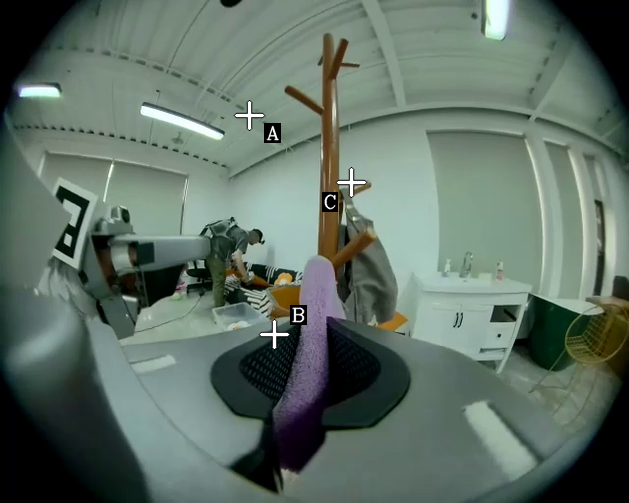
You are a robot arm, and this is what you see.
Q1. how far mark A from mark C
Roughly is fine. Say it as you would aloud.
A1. One hundred seventy-seven centimetres.

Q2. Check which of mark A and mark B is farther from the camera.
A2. Mark A.

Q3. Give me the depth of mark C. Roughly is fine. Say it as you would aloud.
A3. One hundred seventy-nine centimetres.

